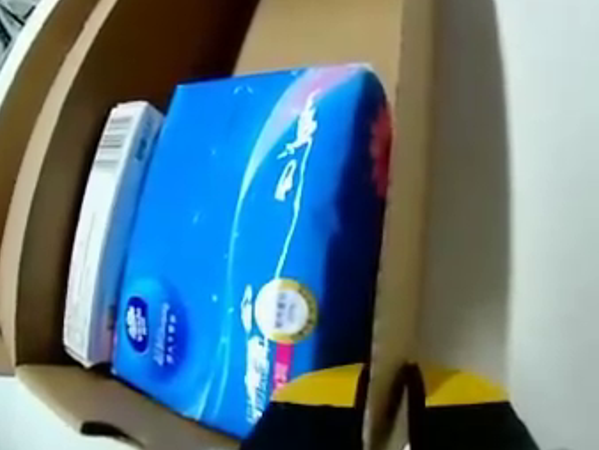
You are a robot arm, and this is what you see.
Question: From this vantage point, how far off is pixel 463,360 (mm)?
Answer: 134 millimeters

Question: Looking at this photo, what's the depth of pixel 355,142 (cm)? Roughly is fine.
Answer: 12 centimeters

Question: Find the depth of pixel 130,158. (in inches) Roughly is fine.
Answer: 6 inches

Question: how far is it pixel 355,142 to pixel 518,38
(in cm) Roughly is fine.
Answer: 12 centimeters

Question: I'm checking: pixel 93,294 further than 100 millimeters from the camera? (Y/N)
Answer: Y

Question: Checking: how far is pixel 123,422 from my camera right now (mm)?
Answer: 107 millimeters

